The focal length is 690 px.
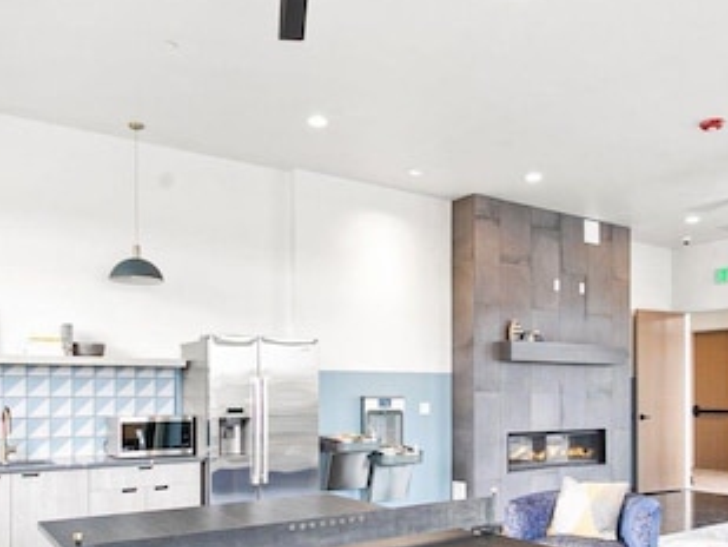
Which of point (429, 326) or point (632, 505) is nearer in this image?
point (632, 505)

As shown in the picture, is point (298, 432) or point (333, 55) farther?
point (298, 432)

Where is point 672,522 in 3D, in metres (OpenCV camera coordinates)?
(2.97, 2.39, 6.17)

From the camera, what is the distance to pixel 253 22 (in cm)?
373

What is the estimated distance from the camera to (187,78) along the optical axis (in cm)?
442

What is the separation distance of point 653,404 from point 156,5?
7335 millimetres

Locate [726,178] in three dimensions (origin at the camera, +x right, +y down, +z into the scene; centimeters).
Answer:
(323, -83, 604)

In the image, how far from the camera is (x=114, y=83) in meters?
4.52

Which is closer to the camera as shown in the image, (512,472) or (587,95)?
(587,95)

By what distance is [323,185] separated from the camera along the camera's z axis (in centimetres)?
621

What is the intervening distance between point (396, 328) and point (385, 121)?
2.15m

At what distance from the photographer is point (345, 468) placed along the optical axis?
5.45 m

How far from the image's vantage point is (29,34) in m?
3.96

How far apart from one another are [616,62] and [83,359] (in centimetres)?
385

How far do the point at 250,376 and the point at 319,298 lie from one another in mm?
1198

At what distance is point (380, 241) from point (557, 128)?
6.69 ft

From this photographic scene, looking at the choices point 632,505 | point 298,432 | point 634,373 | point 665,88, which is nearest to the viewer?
point 632,505

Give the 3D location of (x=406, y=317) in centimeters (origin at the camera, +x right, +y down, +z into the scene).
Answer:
(42, 44, 651)

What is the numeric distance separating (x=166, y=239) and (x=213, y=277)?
0.46 m

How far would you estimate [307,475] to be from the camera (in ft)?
17.2

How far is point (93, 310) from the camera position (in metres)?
5.20

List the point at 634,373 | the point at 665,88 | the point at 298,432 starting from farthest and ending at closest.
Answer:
the point at 634,373
the point at 298,432
the point at 665,88

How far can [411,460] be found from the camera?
18.3 ft
